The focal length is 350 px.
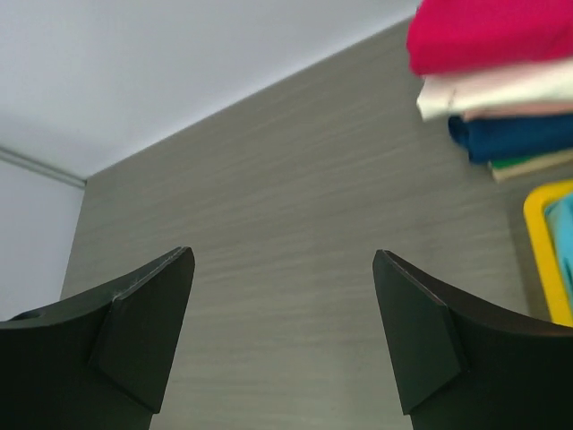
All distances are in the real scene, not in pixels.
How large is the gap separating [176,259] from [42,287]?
0.895 m

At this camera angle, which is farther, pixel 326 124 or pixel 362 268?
pixel 326 124

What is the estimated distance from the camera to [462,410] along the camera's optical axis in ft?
0.252

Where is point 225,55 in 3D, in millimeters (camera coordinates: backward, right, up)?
(-565, -102, 258)

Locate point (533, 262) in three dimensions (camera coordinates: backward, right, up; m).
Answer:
(-0.315, 0.223, -0.043)

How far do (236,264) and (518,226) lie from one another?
35.6 centimetres

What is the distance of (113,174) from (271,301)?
59.0 cm

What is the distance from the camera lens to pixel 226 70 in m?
0.594

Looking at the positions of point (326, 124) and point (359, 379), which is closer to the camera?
point (359, 379)

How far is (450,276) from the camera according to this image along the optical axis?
13.81 inches

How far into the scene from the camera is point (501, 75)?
26.7 cm

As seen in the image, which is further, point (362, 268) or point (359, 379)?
point (362, 268)

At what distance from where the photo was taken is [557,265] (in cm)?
25.3

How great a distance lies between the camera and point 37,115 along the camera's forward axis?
0.707 metres

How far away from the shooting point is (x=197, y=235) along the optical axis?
0.592m

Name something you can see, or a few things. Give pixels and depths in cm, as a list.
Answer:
- crimson-pink shirt (492,31): 25.3 cm

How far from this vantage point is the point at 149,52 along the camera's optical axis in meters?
0.561

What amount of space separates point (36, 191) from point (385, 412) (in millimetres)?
919
